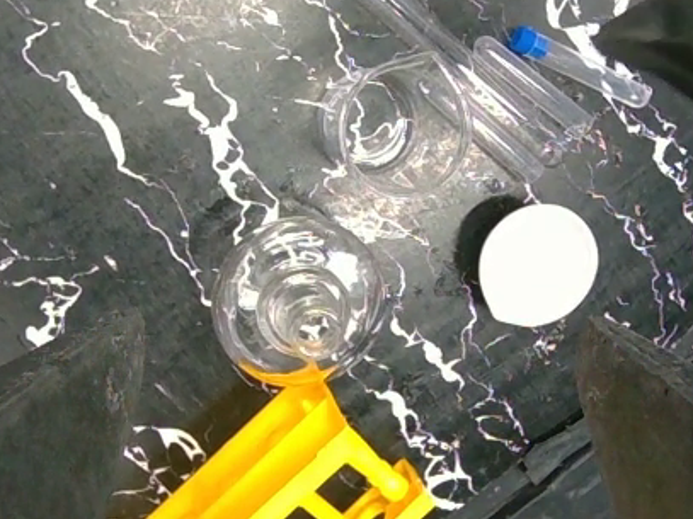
camera depth of the point at (215, 426): 388 millimeters
the point at (45, 382) camera range: 107 millimeters
depth to the point at (188, 53): 343 millimeters
range the point at (215, 426) to the point at (378, 109): 184 millimeters
the point at (327, 412) depth estimate: 342 millimeters
the point at (174, 104) depth (from camera): 347 millimeters
distance from the point at (169, 215) to the point at (327, 412): 121 millimeters
depth at the point at (378, 109): 367 millimeters
